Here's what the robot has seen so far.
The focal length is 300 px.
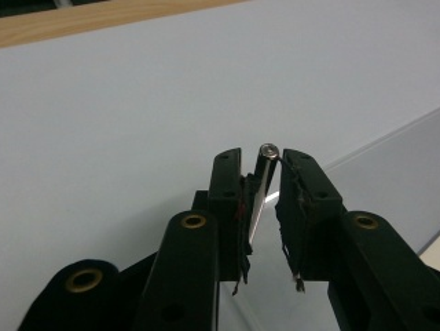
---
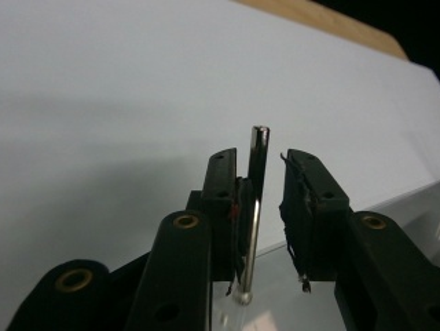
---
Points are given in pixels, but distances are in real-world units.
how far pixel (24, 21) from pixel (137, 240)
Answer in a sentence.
I get 0.107 meters.
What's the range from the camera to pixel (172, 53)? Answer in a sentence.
The depth is 0.174 meters.
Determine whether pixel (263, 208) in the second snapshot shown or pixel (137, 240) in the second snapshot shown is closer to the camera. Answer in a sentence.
Pixel (137, 240) in the second snapshot shown is nearer.
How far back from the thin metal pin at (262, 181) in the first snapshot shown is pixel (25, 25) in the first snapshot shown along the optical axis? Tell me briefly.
About 0.173 meters.
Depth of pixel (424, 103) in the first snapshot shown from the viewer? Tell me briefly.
Approximately 0.216 meters.
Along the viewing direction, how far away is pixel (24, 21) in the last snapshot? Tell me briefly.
Depth: 0.133 meters.
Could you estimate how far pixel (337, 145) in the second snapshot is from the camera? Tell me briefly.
About 0.228 meters.
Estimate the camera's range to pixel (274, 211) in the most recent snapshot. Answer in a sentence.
That's 0.161 meters.
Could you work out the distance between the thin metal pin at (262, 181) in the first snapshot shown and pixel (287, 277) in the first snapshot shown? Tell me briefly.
Roughly 0.065 meters in a straight line.
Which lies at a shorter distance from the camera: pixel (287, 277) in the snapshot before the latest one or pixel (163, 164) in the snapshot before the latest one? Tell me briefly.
Closer: pixel (287, 277) in the snapshot before the latest one
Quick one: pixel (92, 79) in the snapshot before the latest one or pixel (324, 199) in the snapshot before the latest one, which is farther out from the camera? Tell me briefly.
pixel (92, 79) in the snapshot before the latest one
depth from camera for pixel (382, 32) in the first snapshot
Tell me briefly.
Maybe 0.277 meters.
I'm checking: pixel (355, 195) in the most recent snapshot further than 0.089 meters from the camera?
Yes
